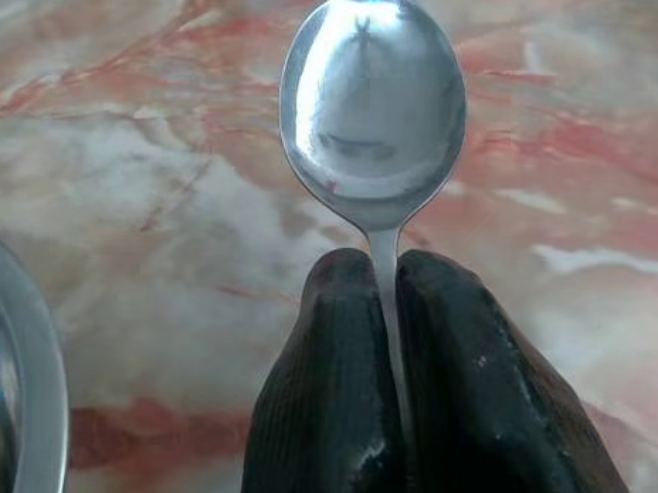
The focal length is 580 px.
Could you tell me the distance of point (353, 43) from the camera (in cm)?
13.0

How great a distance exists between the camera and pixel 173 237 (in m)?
0.198

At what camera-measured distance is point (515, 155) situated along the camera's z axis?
22.6 centimetres

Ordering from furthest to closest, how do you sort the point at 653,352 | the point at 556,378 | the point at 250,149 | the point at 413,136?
the point at 250,149, the point at 653,352, the point at 413,136, the point at 556,378

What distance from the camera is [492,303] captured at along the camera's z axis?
76 mm

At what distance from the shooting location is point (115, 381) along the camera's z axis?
0.160 metres

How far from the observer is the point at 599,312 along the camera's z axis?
6.83 inches

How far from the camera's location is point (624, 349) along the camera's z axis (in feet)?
0.540

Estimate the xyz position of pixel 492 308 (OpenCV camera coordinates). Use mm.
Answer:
(21, 8, 74)

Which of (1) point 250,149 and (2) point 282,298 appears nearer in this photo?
(2) point 282,298

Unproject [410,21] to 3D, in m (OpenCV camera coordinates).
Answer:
(0.018, -0.051, 0.130)

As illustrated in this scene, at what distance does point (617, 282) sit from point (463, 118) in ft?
0.295

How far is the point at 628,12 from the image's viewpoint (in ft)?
1.021

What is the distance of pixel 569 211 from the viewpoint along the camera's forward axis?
20.3cm

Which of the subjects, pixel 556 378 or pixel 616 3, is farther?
pixel 616 3

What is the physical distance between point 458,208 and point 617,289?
57 mm

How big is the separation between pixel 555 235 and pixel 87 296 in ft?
0.507

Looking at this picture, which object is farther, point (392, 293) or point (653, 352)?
point (653, 352)

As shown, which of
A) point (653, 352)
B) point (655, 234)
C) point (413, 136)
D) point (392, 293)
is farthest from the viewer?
point (655, 234)

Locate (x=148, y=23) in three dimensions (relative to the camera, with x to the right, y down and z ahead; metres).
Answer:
(-0.101, -0.124, 0.314)

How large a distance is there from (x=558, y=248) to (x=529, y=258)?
1.1 centimetres

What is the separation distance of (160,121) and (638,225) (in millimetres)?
192

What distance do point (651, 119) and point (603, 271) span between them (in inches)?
3.80
